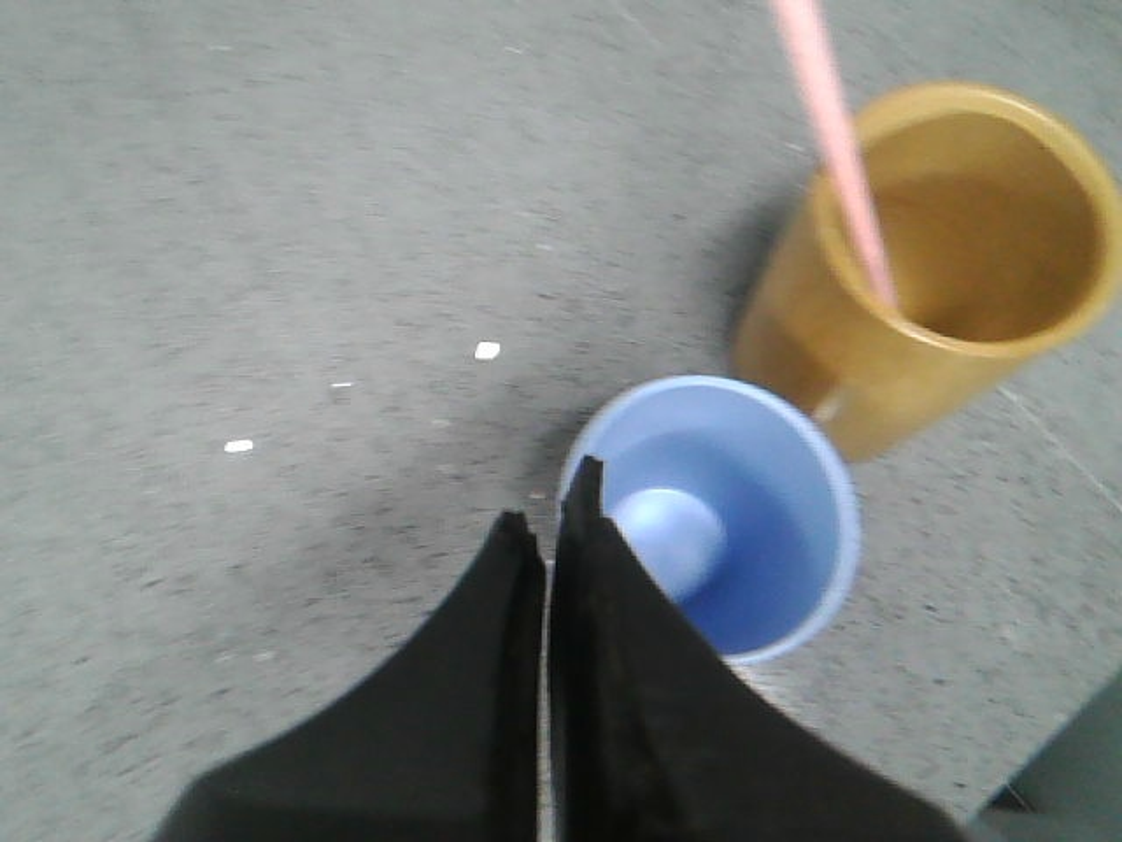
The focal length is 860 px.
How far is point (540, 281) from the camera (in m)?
0.36
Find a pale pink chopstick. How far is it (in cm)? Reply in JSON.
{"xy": [870, 244], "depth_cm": 23.5}
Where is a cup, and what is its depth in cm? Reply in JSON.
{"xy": [730, 499], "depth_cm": 29.8}
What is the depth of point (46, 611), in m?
0.33
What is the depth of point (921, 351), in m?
0.22
